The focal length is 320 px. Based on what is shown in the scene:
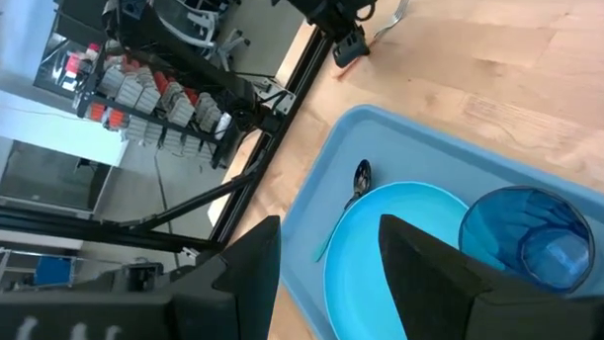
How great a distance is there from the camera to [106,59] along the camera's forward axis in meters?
2.341

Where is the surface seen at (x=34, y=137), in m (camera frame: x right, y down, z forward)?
(-3.501, -0.420, 4.076)

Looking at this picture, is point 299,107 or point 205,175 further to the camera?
point 205,175

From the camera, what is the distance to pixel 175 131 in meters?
2.495

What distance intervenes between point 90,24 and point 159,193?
5.867ft

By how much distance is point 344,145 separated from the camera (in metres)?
0.588

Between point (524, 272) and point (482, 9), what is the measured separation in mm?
355

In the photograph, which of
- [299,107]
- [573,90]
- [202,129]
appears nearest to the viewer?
[573,90]

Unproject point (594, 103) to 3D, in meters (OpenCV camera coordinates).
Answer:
(0.296, -0.067, 0.325)

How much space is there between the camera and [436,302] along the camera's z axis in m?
0.070

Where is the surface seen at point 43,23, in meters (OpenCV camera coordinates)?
(-3.035, -1.726, 3.683)

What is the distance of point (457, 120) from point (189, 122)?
7.950 feet

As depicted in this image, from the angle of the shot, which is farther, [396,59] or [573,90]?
[396,59]

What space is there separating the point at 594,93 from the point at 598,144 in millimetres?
56

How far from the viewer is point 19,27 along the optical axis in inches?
141.54

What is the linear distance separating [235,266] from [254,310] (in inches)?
0.45

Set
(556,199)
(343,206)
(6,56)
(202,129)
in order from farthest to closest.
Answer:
1. (6,56)
2. (202,129)
3. (343,206)
4. (556,199)

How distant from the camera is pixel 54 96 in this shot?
402.1cm

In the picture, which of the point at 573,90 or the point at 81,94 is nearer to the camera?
the point at 573,90

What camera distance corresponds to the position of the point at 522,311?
47mm

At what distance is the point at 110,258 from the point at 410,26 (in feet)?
13.505

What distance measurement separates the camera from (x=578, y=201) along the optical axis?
300 mm

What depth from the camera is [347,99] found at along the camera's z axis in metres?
0.619
